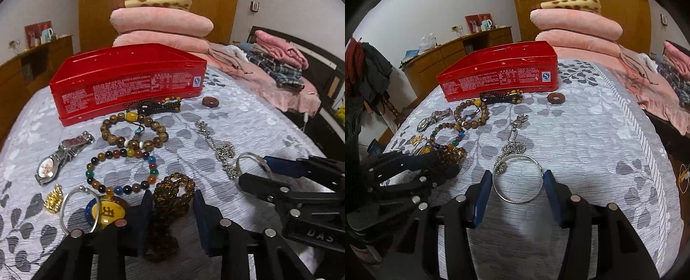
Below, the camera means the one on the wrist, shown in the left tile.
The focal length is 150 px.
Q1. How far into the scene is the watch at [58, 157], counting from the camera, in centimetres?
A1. 12.9

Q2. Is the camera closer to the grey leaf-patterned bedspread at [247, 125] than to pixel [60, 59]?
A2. Yes

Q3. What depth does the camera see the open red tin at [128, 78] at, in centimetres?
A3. 18.8

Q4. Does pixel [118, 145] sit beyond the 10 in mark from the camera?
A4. No

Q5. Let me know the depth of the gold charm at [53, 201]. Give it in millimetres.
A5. 99

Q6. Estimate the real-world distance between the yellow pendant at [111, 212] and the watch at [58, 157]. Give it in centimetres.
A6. 8.8

